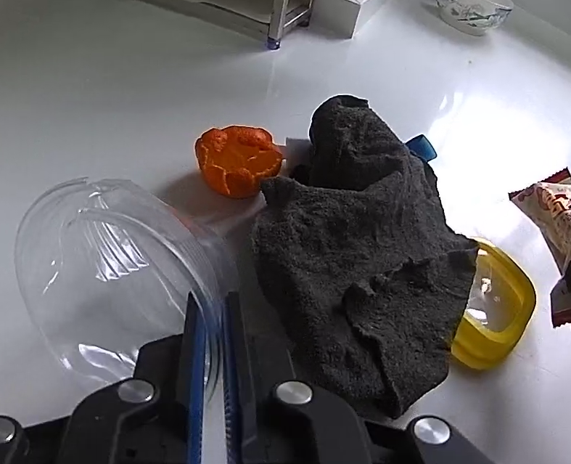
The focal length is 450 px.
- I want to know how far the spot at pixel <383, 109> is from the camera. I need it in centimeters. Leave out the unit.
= 34.4
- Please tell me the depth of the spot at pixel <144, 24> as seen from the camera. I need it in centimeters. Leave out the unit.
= 36.6
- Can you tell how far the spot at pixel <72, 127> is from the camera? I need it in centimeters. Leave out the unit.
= 26.1
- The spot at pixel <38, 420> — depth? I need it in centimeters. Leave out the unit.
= 15.0
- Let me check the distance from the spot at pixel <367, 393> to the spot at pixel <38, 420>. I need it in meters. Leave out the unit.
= 0.134
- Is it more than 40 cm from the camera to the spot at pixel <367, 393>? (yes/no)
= No.
